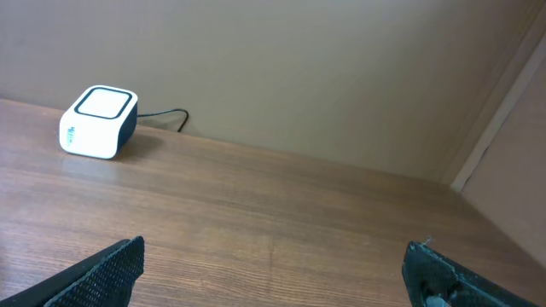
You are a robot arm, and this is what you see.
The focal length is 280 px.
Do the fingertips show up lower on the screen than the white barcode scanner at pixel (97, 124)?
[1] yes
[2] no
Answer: 1
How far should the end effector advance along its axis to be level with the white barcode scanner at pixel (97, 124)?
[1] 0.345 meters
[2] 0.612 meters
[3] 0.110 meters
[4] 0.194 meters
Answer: 1
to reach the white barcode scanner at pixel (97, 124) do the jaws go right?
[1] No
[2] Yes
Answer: 1
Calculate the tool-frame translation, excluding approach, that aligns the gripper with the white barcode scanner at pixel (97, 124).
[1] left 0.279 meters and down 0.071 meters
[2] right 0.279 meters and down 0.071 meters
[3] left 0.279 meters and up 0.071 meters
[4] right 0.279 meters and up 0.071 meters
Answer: 1
